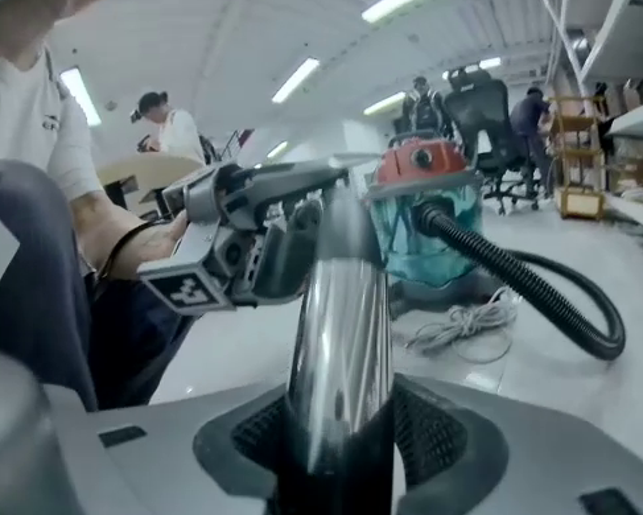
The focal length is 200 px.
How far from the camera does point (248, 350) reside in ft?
1.88

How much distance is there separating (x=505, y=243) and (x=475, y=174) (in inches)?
25.52

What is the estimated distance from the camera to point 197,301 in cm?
14.8

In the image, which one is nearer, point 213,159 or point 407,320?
point 407,320

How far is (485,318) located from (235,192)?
0.49m

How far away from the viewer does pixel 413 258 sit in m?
0.43

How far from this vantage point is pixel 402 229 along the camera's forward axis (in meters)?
0.42

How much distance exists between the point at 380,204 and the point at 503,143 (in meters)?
1.45

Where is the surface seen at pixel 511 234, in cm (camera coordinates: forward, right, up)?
(78.3, 98.7, 14.9)

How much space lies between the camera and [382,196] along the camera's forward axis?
0.42 metres

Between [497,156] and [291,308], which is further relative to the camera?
[497,156]

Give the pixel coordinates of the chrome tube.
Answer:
[343,318]

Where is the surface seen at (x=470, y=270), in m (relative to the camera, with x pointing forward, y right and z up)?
(0.397, 0.352, -0.023)

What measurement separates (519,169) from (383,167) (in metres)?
1.51

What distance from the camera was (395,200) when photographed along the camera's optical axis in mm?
406

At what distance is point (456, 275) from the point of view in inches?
15.78

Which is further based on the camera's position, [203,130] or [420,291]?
[203,130]

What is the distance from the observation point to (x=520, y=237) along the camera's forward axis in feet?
2.37
